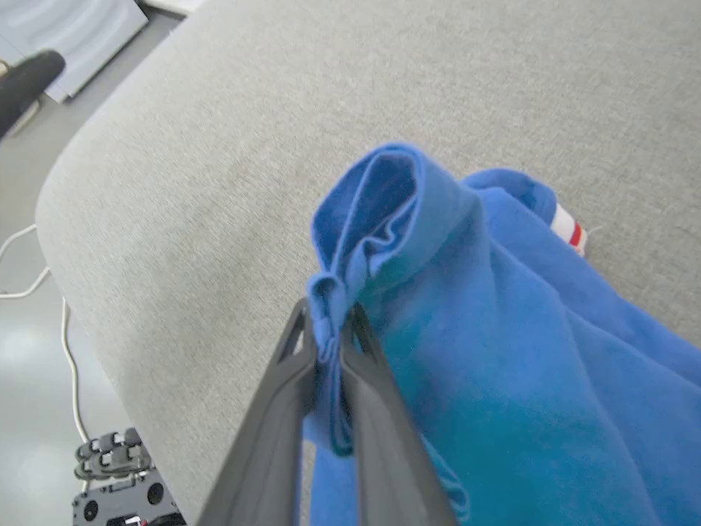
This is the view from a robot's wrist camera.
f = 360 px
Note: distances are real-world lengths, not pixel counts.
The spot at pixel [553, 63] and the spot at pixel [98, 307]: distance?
36.7 cm
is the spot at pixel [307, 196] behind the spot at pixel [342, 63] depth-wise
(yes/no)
no
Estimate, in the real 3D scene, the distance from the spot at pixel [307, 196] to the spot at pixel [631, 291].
17.5 cm
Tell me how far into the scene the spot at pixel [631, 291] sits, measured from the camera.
16.0 cm
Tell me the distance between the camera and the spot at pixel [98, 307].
27.1 cm
